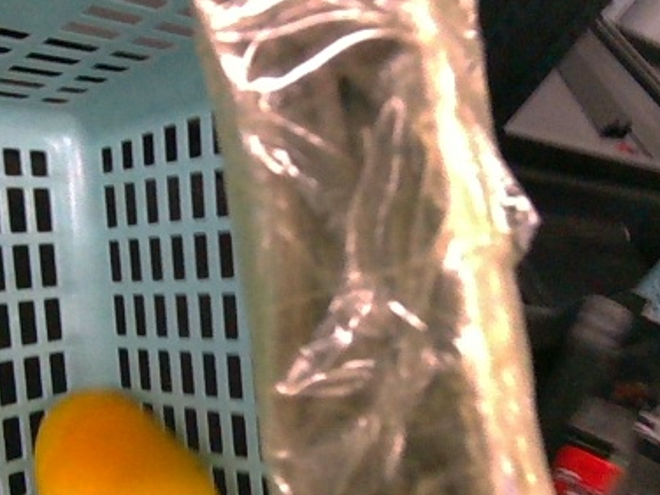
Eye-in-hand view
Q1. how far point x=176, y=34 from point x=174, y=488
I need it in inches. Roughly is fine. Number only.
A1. 7

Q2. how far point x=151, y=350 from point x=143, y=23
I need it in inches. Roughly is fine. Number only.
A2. 6

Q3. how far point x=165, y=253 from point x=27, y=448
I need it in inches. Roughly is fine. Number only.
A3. 5

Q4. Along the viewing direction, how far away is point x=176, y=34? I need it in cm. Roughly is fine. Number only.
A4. 26

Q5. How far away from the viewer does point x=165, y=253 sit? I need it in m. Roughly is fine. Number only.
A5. 0.32

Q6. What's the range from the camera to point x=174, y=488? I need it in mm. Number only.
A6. 287

